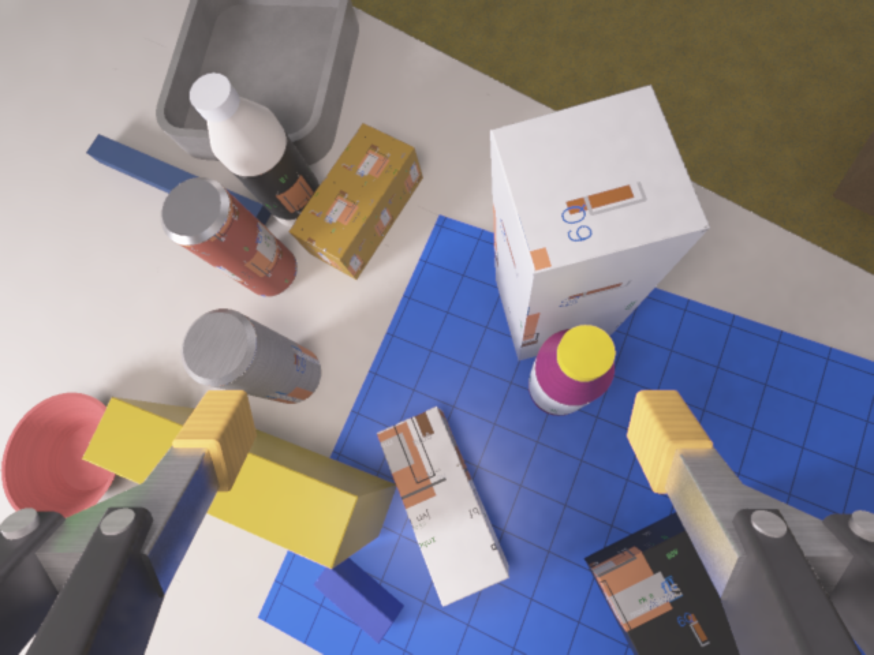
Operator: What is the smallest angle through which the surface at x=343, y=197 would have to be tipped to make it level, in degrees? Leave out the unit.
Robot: 0
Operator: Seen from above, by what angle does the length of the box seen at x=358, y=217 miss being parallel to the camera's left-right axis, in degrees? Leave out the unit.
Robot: 59
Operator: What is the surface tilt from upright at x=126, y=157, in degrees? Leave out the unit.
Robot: 90
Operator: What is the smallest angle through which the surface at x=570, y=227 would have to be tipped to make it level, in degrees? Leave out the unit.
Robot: 0
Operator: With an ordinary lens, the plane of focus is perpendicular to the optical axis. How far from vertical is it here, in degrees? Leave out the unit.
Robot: 74
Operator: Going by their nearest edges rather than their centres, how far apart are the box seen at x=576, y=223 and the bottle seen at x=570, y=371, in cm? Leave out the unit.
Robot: 0.5
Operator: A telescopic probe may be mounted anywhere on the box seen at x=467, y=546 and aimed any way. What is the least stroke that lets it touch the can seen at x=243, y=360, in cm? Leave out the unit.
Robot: 7.7
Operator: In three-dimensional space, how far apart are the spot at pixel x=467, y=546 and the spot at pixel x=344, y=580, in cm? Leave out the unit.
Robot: 9.5
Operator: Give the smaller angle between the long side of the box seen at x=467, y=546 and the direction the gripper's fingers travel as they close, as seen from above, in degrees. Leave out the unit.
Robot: 67
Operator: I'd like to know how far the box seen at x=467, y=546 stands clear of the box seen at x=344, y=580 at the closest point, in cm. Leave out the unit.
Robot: 3.7
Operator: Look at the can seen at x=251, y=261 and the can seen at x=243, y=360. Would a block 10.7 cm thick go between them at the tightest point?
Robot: no
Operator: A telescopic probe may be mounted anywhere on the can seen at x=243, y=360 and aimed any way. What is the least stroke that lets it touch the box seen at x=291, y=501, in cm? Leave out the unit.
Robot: 3.0
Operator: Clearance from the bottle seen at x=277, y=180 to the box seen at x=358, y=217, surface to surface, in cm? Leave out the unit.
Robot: 1.6
